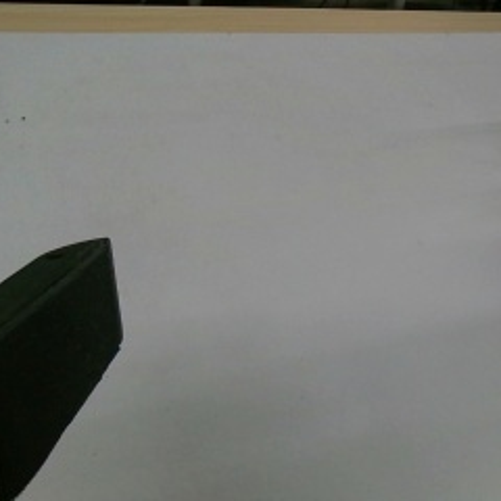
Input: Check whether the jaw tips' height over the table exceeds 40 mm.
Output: Yes
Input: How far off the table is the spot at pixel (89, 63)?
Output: 0 mm
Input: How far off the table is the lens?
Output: 164 mm
